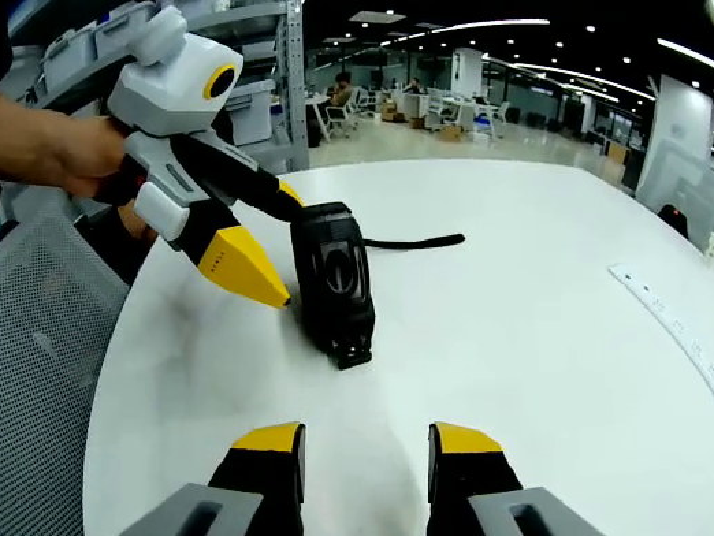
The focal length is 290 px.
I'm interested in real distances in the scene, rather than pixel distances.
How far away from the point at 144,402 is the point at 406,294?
238mm

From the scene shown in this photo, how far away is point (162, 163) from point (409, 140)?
4141 mm

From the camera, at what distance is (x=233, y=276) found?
0.13 m

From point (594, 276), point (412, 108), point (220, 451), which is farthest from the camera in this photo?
point (412, 108)

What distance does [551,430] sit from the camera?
0.451 feet

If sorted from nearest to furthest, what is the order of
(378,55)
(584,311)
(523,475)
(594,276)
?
(523,475) < (584,311) < (594,276) < (378,55)

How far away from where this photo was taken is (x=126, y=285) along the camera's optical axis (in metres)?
0.27

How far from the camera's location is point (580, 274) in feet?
0.88

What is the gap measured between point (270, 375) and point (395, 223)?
0.784 feet

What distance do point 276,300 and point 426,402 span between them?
0.11m

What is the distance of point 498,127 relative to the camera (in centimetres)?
411.1

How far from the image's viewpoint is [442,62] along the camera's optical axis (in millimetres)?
4887

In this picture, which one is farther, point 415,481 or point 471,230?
point 471,230

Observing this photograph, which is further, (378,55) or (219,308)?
(378,55)

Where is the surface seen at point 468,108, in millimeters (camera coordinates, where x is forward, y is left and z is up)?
(3839, -1723, 2548)

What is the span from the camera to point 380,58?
4925mm

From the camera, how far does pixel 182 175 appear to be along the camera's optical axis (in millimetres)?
131

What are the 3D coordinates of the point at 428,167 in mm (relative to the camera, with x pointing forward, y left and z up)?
(548, -143, 204)

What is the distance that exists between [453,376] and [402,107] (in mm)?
5294

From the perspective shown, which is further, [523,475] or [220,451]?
[220,451]

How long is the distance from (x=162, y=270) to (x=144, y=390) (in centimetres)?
17.2

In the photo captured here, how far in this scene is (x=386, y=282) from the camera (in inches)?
10.40

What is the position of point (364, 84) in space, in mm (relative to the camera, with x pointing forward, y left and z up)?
(5042, -116, 3753)
